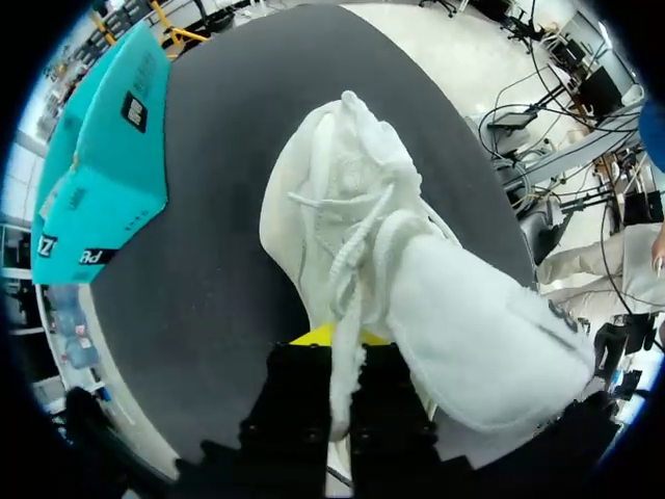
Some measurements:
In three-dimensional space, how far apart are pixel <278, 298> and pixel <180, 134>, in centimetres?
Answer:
27cm
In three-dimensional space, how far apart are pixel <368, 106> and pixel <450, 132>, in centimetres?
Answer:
11cm
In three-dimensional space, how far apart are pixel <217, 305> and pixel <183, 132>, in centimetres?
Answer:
24cm
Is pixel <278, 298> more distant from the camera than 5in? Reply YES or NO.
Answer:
YES
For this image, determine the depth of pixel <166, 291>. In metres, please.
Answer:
0.21m
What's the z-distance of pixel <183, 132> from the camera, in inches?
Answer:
9in
